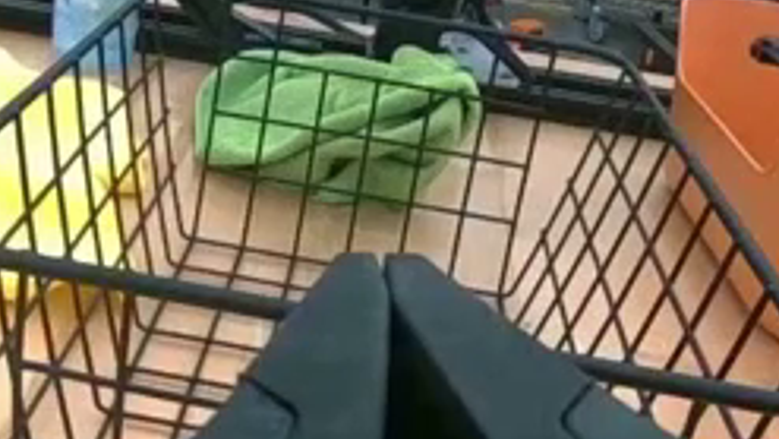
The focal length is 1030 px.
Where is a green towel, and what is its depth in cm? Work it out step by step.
Position in the image: (272, 93)
Edges: (197, 124), (474, 124)
Size in the image = 474 - 197 = 277 px
Actual size ≈ 15.0 cm
Distance from the camera = focal length · actual size / size in the image = 1030 · 15.0 / 277 = 55.8 cm
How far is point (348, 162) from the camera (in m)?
0.542
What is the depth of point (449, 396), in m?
0.077
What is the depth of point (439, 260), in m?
0.509
